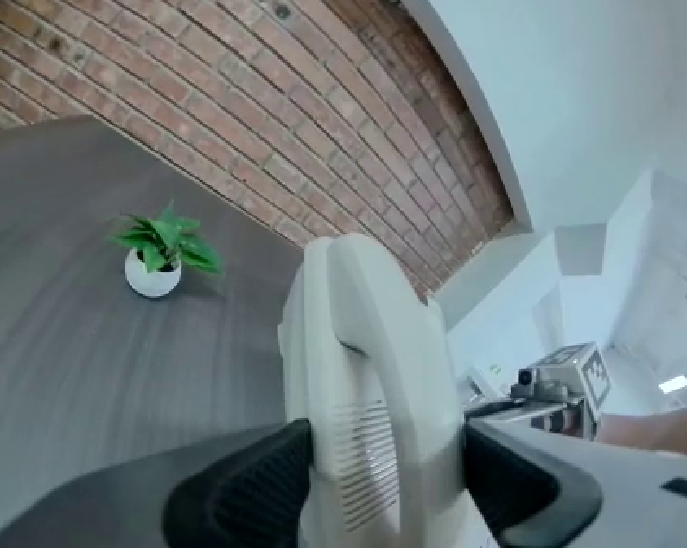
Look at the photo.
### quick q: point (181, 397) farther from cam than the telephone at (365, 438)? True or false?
True

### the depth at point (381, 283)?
Roughly 9.2 cm

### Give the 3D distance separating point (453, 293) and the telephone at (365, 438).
Roughly 99.7 cm

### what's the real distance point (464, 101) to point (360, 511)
Roughly 91.8 cm

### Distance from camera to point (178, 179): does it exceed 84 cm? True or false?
False

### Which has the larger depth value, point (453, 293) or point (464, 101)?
Point (453, 293)

